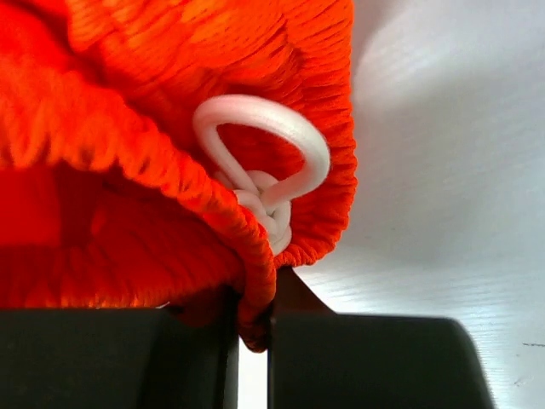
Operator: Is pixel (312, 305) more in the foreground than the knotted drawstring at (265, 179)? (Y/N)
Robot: Y.
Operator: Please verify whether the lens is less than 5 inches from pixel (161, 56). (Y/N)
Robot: Y.
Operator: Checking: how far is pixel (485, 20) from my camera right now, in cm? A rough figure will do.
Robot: Approximately 9 centimeters.
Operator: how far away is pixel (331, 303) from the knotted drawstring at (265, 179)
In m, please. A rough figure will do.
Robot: Approximately 0.10 meters.
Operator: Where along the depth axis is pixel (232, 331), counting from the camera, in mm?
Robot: Approximately 83 millimeters.
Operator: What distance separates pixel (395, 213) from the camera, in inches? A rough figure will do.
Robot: Approximately 5 inches.
